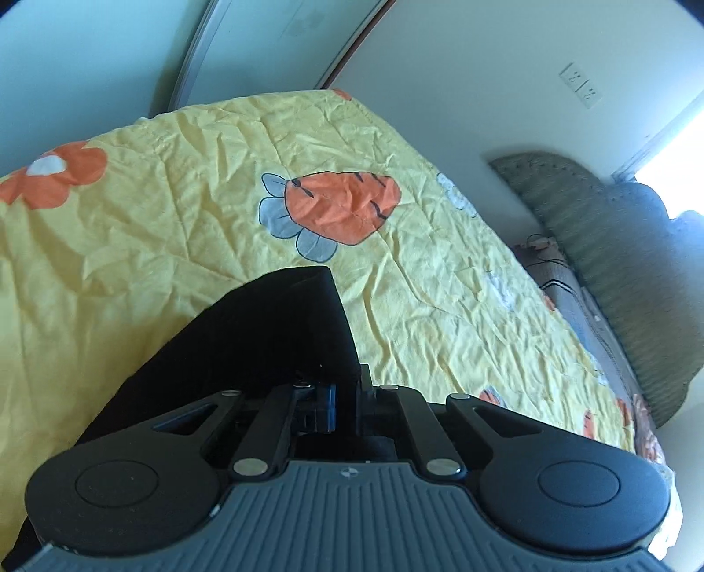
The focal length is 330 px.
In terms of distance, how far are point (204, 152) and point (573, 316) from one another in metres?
0.999

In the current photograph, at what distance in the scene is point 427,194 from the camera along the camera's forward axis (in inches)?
18.52

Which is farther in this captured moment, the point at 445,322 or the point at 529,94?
the point at 529,94

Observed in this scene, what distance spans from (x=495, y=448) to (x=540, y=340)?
49.2 cm

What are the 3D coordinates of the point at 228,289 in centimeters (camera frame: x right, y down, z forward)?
(-7.7, -0.4, 20.1)

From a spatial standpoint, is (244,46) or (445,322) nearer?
(445,322)

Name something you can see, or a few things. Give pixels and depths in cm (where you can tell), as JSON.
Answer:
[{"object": "pants", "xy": [264, 343]}, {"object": "printed carrot", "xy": [339, 207], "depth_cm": 31.3}]

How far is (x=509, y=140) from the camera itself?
103.7 centimetres

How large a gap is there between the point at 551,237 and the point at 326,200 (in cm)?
117.2

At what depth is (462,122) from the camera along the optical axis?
42.39 inches

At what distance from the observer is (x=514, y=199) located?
3.769 feet

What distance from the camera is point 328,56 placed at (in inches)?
39.44

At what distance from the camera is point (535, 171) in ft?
3.409

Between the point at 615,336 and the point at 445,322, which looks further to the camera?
the point at 615,336

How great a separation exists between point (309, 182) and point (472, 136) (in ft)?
3.487

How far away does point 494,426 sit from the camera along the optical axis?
0.266 feet

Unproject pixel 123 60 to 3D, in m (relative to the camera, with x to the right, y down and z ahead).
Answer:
(-0.445, -0.464, 0.405)

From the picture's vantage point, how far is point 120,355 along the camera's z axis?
0.139m
